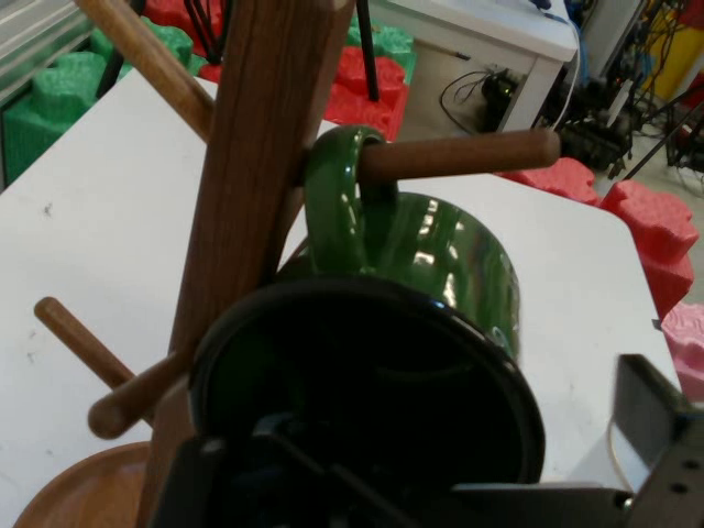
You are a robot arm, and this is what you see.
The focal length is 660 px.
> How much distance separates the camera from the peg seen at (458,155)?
approximately 15 centimetres
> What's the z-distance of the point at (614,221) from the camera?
approximately 79 centimetres
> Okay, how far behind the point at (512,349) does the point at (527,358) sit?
approximately 39 centimetres
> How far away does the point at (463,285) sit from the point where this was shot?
approximately 17 centimetres
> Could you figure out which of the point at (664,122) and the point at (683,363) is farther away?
the point at (664,122)
